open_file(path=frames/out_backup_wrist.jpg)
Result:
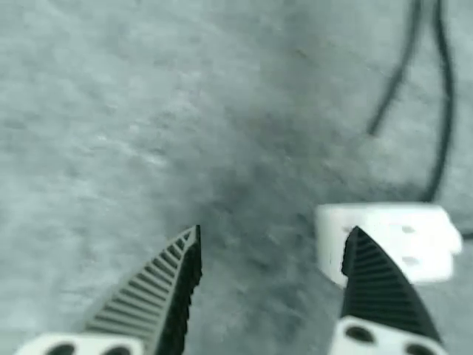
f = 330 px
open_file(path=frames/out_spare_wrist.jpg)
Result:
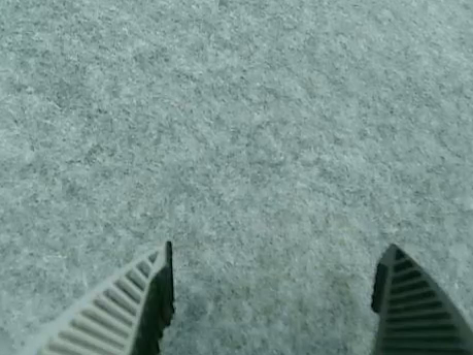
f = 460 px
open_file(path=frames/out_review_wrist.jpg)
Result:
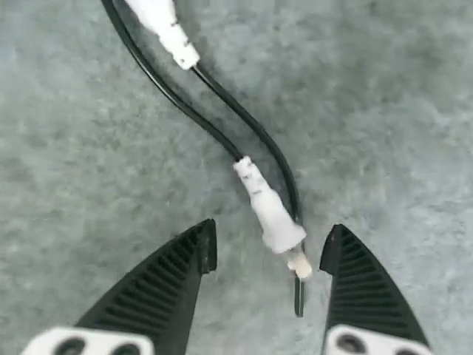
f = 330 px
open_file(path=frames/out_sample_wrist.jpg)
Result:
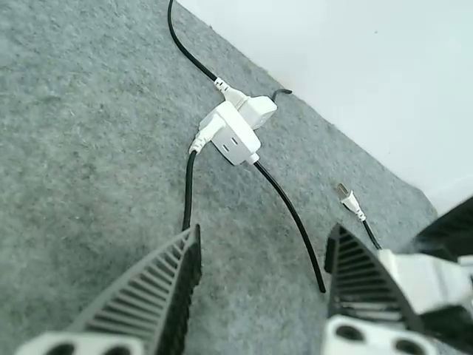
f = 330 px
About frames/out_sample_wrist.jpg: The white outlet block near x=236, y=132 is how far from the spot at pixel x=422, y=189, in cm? I get 58.3 centimetres.
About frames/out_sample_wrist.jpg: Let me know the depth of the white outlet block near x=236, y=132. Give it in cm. Approximately 28.3 centimetres.
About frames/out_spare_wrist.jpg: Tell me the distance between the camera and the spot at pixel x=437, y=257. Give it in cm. 23.9 centimetres or so.
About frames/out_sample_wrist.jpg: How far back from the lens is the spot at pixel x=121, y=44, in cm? Somewhere near 28.1 centimetres.
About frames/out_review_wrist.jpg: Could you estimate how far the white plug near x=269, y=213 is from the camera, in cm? Looks like 14.0 centimetres.
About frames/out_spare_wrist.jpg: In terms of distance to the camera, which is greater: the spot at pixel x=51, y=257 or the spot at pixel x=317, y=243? The spot at pixel x=317, y=243 is deeper.
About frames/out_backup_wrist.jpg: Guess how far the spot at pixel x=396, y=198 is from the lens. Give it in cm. Close to 15.7 centimetres.
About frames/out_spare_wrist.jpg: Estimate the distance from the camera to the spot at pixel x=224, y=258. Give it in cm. About 19.5 centimetres from the camera.
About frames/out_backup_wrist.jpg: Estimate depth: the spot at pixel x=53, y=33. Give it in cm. About 13.7 centimetres.
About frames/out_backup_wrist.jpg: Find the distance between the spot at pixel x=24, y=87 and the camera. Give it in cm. It's 13.6 centimetres away.
